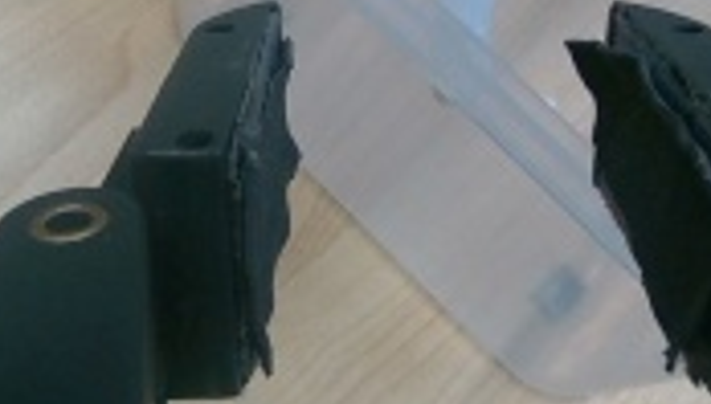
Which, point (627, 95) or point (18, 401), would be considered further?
point (627, 95)

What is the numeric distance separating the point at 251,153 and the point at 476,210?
0.142 meters

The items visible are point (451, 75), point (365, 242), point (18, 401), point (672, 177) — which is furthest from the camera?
point (365, 242)

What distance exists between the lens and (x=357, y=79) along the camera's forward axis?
0.210 metres

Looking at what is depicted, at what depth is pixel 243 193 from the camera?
0.274 ft

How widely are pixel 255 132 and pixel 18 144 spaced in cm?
16.8

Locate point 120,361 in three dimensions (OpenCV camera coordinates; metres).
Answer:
(-0.016, 0.011, 0.062)

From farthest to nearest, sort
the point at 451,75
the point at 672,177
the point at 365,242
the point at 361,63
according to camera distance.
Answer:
1. the point at 365,242
2. the point at 361,63
3. the point at 451,75
4. the point at 672,177

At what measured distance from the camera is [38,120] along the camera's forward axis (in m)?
0.241

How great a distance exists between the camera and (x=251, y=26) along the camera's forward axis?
105 millimetres

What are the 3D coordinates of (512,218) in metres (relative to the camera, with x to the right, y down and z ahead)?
(0.038, 0.004, 0.215)

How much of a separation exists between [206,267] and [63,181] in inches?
6.58

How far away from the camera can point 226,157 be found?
0.262ft

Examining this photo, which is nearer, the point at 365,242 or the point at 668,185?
the point at 668,185

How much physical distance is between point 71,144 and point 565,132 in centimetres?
14.2

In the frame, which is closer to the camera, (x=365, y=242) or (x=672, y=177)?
(x=672, y=177)

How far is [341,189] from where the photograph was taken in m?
0.249

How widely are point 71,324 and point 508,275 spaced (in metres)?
0.185

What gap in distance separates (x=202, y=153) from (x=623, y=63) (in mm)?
49

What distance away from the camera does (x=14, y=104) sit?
24.1 cm

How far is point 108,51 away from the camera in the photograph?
252 mm

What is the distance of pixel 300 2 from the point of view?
0.659ft

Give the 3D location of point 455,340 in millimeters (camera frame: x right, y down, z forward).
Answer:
(28, 37, 250)
